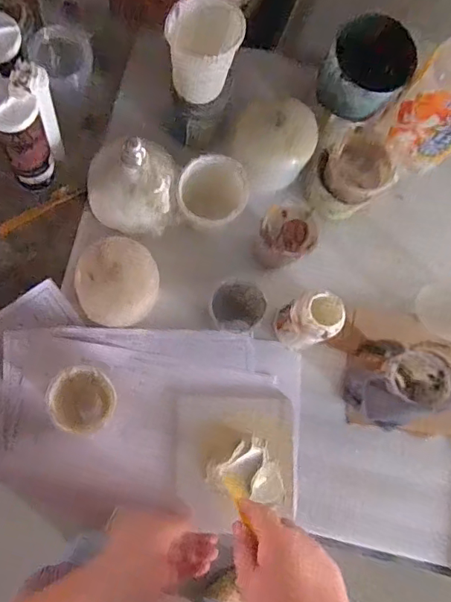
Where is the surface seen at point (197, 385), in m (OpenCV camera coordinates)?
(-0.037, 0.102, 0.574)

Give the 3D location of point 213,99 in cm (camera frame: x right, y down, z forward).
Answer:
(-1.8, -22.9, 56.7)

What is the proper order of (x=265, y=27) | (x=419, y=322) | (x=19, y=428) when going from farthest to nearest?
(x=265, y=27) → (x=419, y=322) → (x=19, y=428)

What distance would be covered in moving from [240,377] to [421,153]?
1.134ft

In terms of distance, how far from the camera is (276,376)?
59.8cm

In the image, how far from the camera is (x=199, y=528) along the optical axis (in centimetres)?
53.0

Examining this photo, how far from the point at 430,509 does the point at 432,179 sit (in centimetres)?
40.8

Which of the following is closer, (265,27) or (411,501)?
(411,501)

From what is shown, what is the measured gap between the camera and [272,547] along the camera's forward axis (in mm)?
428

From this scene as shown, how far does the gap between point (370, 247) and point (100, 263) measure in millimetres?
349

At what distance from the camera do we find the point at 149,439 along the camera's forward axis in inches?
21.72

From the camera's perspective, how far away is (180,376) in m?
0.572

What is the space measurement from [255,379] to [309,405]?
75mm

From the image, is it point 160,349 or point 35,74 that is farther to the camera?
point 160,349

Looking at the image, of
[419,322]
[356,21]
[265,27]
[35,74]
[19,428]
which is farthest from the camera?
[265,27]

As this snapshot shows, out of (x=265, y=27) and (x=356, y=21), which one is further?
(x=265, y=27)

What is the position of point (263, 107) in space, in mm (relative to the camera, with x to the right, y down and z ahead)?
(37, -214, 561)

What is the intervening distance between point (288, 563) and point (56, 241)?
43.1cm

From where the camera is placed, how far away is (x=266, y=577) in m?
0.408

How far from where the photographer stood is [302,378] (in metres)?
0.606

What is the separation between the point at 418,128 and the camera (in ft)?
1.972

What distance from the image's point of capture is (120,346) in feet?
1.827

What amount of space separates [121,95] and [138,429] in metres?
0.427
